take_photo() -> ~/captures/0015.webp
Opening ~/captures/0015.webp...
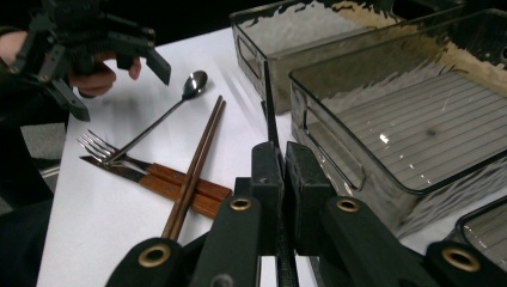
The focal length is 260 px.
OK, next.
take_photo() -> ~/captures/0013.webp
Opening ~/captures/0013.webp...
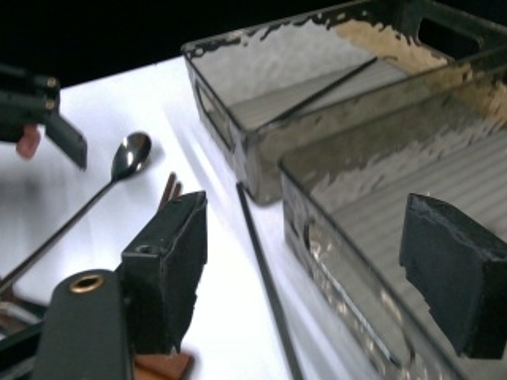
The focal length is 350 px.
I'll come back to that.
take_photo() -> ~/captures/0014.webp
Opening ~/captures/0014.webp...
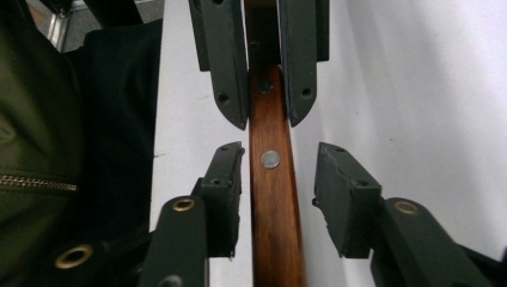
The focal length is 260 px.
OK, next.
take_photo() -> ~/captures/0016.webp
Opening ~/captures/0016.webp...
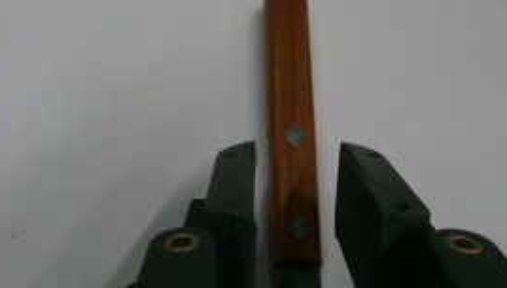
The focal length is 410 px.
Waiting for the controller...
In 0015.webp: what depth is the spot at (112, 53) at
Approx. 30.1cm.
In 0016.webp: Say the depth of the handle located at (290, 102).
Approx. 11.2cm.
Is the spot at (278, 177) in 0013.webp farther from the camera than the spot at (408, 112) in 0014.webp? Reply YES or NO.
YES.
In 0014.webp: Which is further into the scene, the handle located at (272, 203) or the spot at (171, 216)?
The handle located at (272, 203).
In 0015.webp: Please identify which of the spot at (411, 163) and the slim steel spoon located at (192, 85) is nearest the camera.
The spot at (411, 163).
